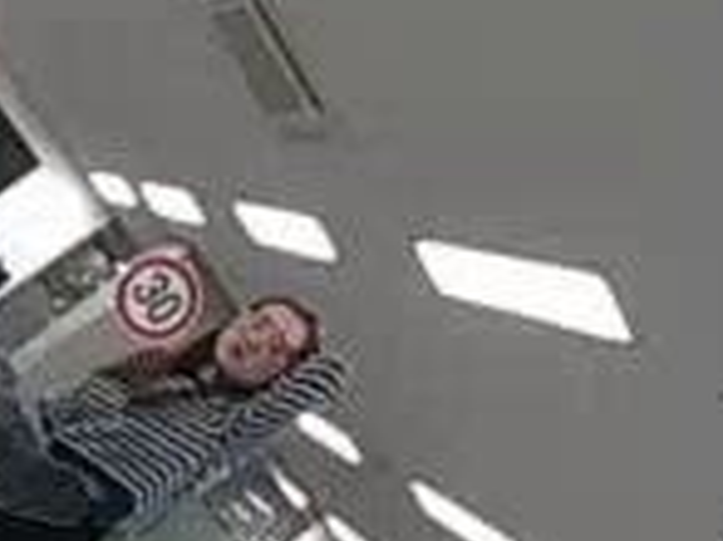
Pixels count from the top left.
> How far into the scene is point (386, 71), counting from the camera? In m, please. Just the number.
4.03
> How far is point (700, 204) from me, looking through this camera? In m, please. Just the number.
3.02
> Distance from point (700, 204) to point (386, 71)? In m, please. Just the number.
1.43
